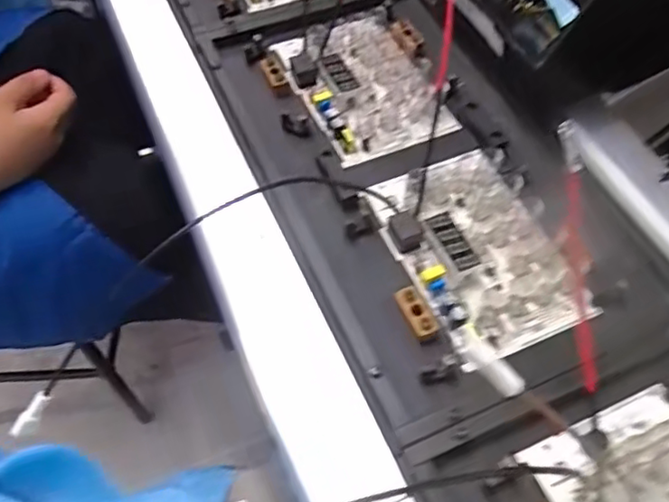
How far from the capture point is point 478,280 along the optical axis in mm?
357

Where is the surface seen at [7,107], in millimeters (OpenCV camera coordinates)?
(-309, -136, 574)

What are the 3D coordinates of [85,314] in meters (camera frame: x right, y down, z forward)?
(-0.277, 0.071, 0.675)

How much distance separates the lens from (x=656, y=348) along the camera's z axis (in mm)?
329

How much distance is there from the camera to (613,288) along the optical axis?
13.39 inches

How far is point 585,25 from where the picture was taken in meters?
0.367

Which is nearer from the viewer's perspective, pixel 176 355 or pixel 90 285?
pixel 90 285

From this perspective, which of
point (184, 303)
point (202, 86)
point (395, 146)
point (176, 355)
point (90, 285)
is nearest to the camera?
point (395, 146)

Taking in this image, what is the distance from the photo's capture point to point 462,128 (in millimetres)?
429

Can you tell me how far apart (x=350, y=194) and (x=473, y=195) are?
0.080 m

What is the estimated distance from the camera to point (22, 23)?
0.717m

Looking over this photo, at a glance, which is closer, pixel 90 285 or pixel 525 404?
pixel 525 404

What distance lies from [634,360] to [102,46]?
687mm

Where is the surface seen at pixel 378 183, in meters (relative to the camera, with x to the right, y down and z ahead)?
(0.029, -0.044, 0.398)

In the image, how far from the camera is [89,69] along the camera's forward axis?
0.748 meters

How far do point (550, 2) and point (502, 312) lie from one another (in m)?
0.286

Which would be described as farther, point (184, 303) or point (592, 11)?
point (184, 303)

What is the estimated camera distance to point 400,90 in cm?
44.3

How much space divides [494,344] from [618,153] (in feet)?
0.529

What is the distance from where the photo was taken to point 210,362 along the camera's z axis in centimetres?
116.9

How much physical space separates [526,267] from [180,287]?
1.507ft

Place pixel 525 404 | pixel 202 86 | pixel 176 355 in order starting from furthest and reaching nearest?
pixel 176 355 → pixel 202 86 → pixel 525 404

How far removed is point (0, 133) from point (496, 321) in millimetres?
492
